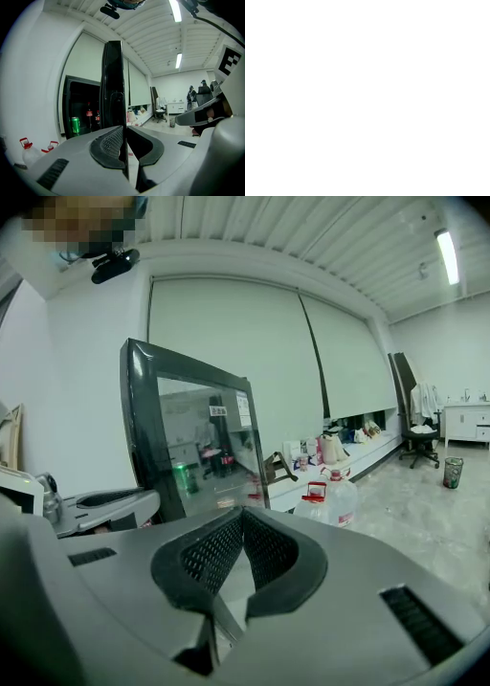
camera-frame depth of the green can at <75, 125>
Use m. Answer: roughly 0.35 m
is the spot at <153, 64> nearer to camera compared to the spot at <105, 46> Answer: no
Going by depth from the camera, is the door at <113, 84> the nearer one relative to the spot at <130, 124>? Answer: yes
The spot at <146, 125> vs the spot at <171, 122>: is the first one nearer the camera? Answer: no
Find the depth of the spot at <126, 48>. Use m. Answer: roughly 1.60 m
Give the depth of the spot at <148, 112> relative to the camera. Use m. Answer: roughly 2.76 m
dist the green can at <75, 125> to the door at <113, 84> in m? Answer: roughly 0.49 m
